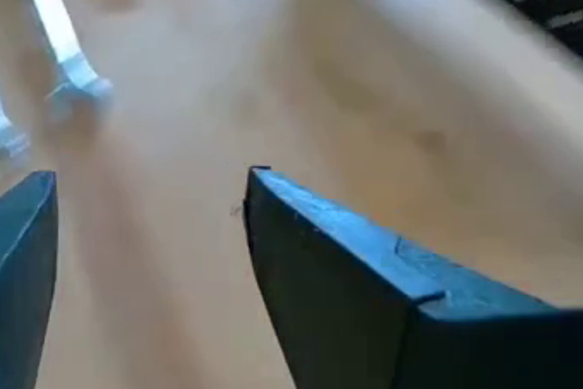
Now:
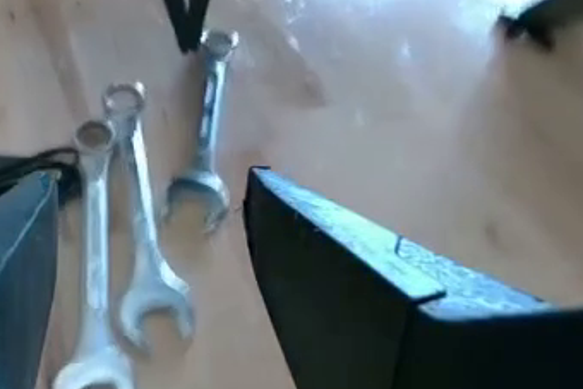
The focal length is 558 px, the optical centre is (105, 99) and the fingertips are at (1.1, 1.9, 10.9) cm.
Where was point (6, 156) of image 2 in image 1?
out of view
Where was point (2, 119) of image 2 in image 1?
out of view
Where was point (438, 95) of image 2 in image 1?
[237, 3]
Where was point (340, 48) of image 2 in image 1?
out of view
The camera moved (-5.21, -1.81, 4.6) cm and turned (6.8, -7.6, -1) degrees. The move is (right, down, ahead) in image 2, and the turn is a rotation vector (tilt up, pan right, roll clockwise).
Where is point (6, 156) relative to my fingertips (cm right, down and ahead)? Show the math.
Same point in image 1: out of view, so can't triangulate
Depth ≈ 26.3 cm
Right of the camera = (x − centre x) × depth ÷ focal length = (6 − 105) × 26.3 ÷ 558 = -4.7 cm
Down from the camera = (y − centre y) × depth ÷ focal length = (156 − 99) × 26.3 ÷ 558 = 2.7 cm
From the fingertips = (right, down, depth) − fingertips = (-4.7, 2.7, 26.3) − (1.1, 1.9, 10.9) = (-5.8, 0.8, 15.4) cm
Between the fingers? no
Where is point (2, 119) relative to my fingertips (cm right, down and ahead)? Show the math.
Same point in image 1: out of view, so can't triangulate
Depth ≈ 29.1 cm
Right of the camera = (x − centre x) × depth ÷ focal length = (2 − 105) × 29.1 ÷ 558 = -5.4 cm
Down from the camera = (y − centre y) × depth ÷ focal length = (119 − 99) × 29.1 ÷ 558 = 1.0 cm
From the fingertips = (right, down, depth) − fingertips = (-5.4, 1.0, 29.1) − (1.1, 1.9, 10.9) = (-6.5, -0.9, 18.2) cm
Between the fingers? no
